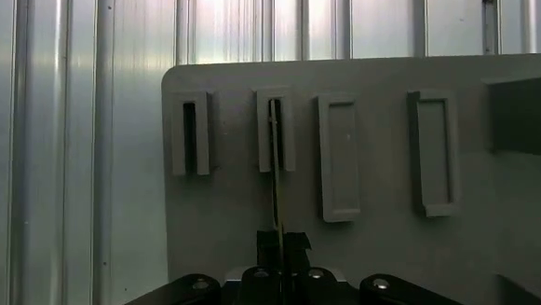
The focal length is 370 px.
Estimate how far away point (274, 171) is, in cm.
16.6
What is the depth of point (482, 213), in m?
0.180
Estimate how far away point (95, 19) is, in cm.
18.6
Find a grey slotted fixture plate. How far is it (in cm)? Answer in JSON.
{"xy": [431, 221], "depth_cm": 17.8}
